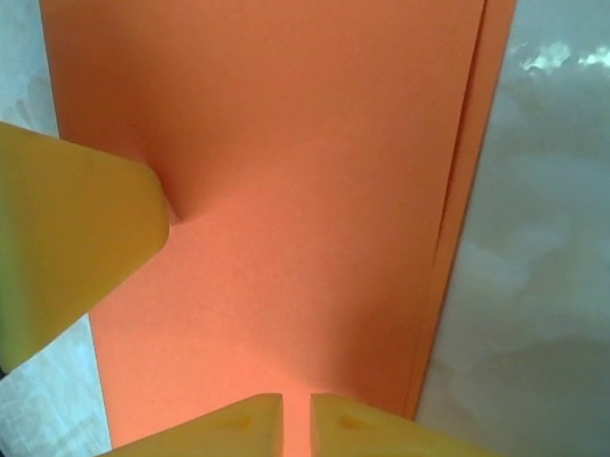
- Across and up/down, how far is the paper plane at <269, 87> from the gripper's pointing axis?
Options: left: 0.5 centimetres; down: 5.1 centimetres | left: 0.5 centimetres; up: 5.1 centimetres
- left: 0.5 centimetres; up: 5.1 centimetres
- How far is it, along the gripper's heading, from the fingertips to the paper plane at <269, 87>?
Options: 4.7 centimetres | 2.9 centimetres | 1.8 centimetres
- 2.9 centimetres
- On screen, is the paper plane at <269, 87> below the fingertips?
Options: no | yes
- no
